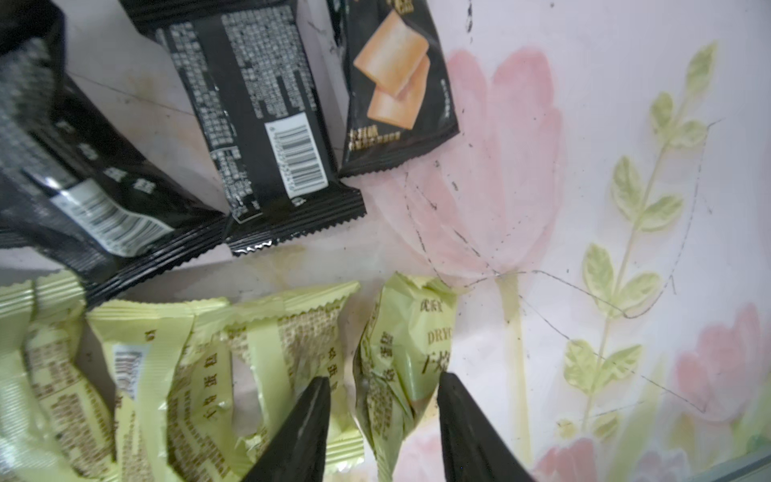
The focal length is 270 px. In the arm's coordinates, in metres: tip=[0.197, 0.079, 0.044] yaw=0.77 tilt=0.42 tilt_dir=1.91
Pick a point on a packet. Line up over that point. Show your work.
Packet: pixel (402, 354)
Going straight down, the gripper lands at: (380, 381)
Offset right in the picture ≈ 0.008 m
Offset up in the picture ≈ 0.012 m
Picture right, in the arm's axes = (cos(yaw), sin(yaw)) = (cos(0.77), sin(0.77)) = (0.718, 0.696)
Picture up, in the arm's axes = (-sin(yaw), cos(yaw)) = (-0.696, 0.718)
Move = offset right × picture right + offset up × picture up = 0.008 × (0.718, 0.696) + 0.012 × (-0.696, 0.718) = (-0.003, 0.014) m
Goal = tip + move = (0.197, 0.079) + (-0.003, 0.014) = (0.194, 0.093) m
Distance to move = √((-0.003)² + 0.014²) = 0.014 m
Already lined up (within 0.02 m)? 0.014 < 0.02, so yes
